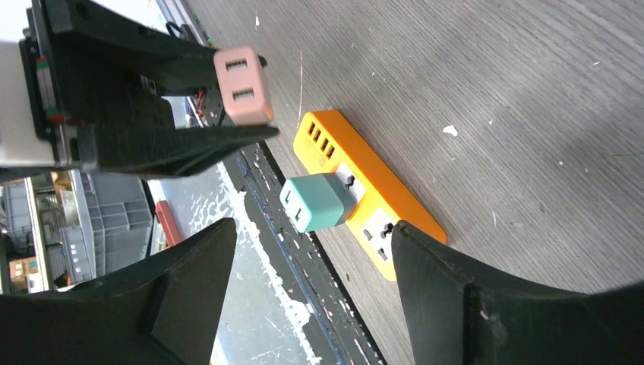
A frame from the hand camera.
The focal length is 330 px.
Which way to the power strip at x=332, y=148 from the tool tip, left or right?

right

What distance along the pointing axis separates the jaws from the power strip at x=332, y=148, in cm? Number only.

12.2

